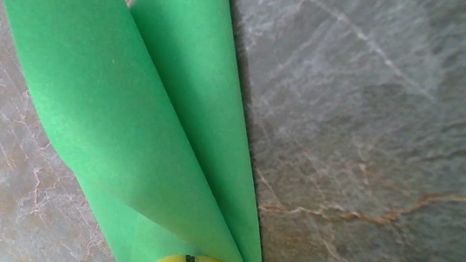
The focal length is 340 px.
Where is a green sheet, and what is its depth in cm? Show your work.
Pixel: (135, 91)
Edges: (46, 132), (241, 104)
Apparent size = sqrt((241 - 46)**2 + (132 - 104)**2) = 197 px
Actual size ~ 3.7 cm
Distance = focal length * actual size / apparent size = 340 * 3.7 / 197 = 6.4 cm
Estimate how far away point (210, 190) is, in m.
0.074
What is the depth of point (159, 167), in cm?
6.5
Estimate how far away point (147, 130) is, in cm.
6.3
